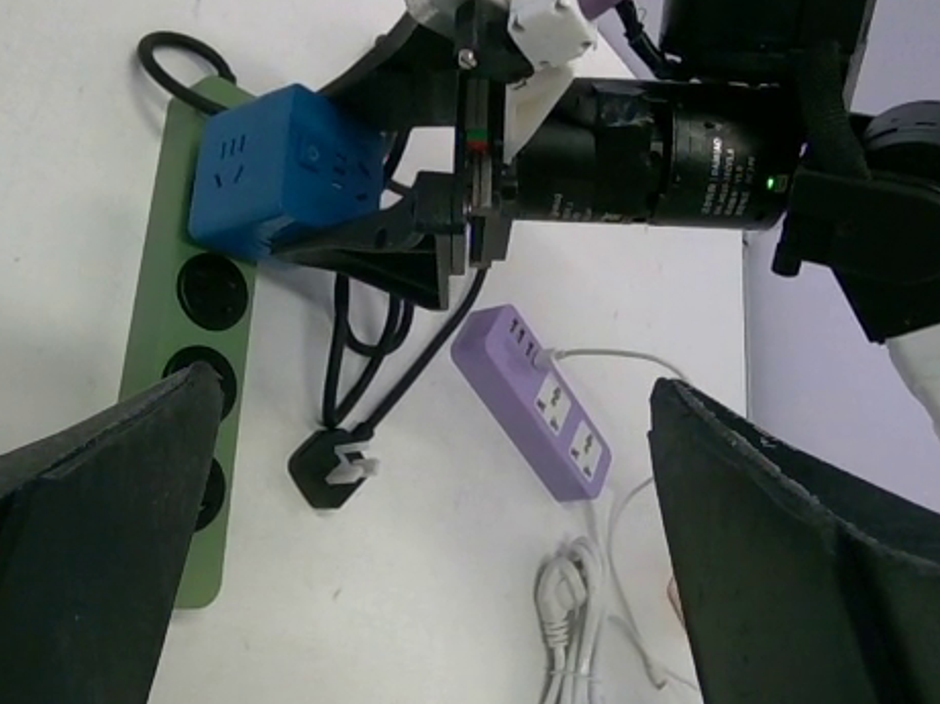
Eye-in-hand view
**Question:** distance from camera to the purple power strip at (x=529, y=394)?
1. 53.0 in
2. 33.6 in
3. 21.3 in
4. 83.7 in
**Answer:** 3. 21.3 in

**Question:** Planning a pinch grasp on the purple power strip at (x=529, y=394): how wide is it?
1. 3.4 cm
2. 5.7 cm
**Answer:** 2. 5.7 cm

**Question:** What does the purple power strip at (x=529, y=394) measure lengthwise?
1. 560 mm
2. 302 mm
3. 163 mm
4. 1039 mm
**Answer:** 3. 163 mm

